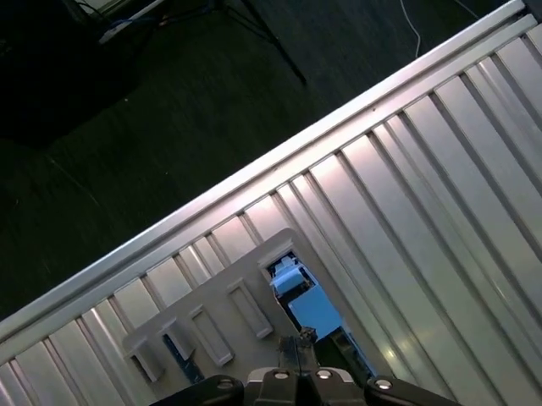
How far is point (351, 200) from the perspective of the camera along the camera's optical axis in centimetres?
34.5

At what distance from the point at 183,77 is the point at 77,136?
16.62 inches

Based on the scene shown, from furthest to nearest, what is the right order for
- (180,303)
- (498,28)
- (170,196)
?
(170,196), (498,28), (180,303)

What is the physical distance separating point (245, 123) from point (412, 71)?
2.762ft

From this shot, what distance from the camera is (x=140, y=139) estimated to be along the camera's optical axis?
1.156 m

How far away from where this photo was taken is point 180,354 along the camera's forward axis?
0.307m

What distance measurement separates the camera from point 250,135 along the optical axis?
3.735 ft

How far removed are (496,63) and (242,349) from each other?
0.398 metres

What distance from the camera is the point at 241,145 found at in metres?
1.136

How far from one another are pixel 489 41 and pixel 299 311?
360 millimetres

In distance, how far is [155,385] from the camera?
0.327 metres

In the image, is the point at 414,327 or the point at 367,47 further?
the point at 367,47

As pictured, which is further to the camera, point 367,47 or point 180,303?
point 367,47

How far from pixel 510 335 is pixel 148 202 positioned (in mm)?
1043

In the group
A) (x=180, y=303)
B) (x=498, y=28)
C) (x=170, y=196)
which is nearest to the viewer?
(x=180, y=303)

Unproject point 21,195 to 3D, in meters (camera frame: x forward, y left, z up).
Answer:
(1.148, 0.865, 0.037)

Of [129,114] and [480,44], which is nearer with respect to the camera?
[480,44]

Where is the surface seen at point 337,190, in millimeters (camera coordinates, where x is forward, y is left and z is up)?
(346, -69, 16)

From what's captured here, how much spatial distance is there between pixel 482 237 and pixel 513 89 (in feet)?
0.528

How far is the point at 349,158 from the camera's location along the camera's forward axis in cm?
34.7

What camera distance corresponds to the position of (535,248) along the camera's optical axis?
1.120 ft

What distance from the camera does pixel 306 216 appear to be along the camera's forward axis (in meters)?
0.345

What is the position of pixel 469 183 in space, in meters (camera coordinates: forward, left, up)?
(0.345, -0.206, 0.024)
